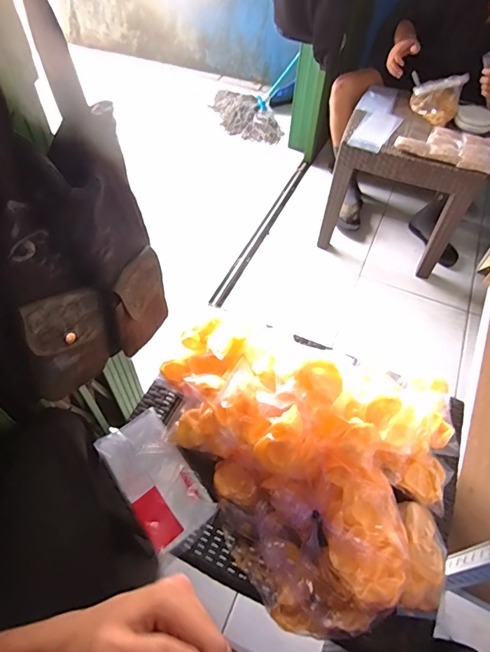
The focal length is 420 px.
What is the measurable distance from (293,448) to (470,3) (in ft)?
5.758

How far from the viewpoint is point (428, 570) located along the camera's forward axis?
22.15 inches

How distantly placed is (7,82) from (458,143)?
1.226 meters

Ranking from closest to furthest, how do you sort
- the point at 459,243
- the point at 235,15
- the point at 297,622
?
the point at 297,622
the point at 459,243
the point at 235,15

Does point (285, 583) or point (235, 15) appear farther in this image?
point (235, 15)

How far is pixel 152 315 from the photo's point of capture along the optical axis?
0.702 meters

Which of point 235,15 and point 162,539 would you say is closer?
point 162,539

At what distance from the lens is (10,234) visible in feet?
1.529

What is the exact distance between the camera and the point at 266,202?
1786 millimetres

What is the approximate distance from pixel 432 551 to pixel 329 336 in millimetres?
822

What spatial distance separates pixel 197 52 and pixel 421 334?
201.6 cm

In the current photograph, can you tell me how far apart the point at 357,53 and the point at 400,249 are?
2.938ft

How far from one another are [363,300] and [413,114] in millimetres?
635

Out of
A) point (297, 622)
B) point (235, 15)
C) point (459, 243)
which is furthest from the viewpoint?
point (235, 15)

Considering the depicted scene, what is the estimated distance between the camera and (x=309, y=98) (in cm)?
172.6

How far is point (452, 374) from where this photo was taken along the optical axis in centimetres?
124.9

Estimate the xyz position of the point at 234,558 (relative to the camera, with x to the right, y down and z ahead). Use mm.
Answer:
(-16, 338, 602)

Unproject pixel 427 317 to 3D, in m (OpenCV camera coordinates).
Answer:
(0.636, -0.031, 1.447)

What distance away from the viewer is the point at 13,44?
0.421 meters

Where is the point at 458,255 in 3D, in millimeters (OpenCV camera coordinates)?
(822, -271, 1600)

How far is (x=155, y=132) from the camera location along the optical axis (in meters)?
2.138

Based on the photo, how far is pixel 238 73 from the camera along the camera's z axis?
2.328 meters

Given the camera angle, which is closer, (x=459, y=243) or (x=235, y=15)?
(x=459, y=243)
